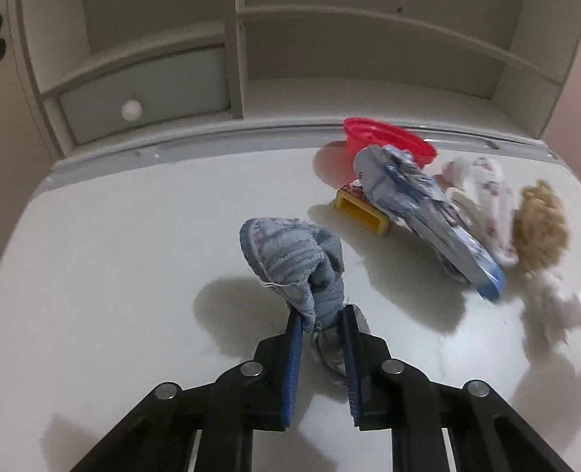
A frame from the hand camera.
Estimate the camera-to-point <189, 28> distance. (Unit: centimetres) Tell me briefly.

Along the camera's viewing axis, point <189, 28> is 26.0 cm out.

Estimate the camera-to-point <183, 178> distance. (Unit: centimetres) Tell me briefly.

From the lens, point <183, 178> is about 22.9 cm away.

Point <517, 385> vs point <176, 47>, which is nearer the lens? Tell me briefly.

Of point <517, 385> and point <176, 47>, the camera is closer to point <517, 385>.

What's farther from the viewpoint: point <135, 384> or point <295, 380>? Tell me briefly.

Seen from the camera, of point <135, 384> and point <295, 380> the further one is point <135, 384>.

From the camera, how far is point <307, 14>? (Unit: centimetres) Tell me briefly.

Measured from the camera, point <307, 14> is 20.7 cm away.

